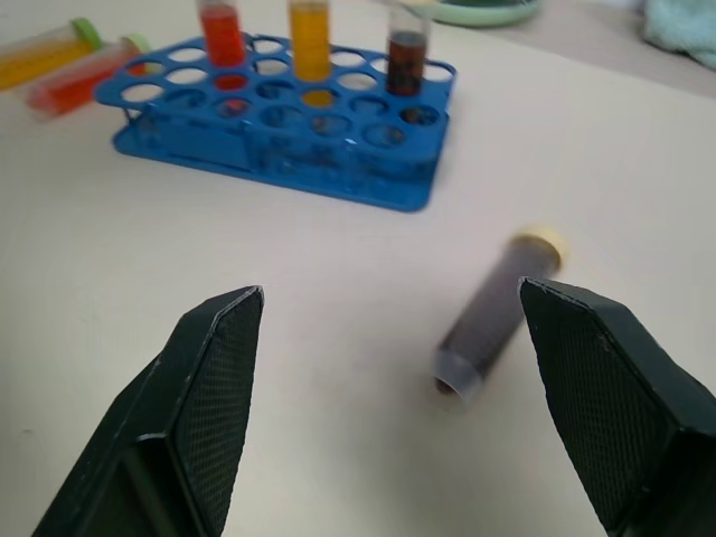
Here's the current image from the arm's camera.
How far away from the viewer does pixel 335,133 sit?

287 mm

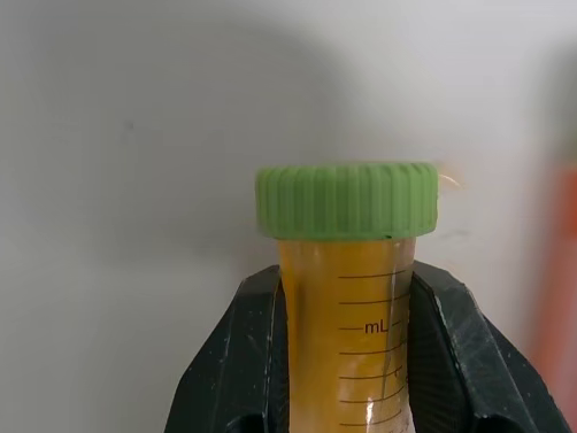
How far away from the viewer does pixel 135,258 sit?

107 mm

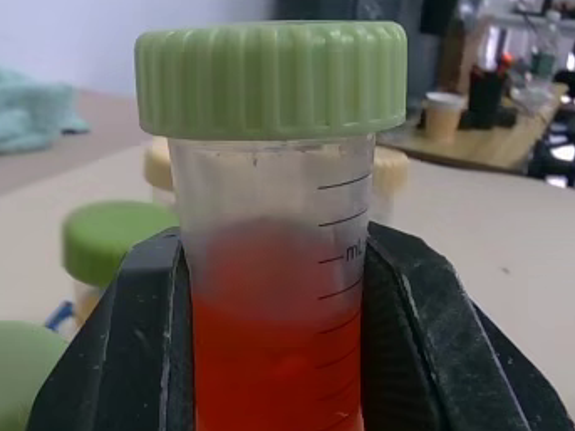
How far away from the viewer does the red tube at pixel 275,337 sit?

85 mm

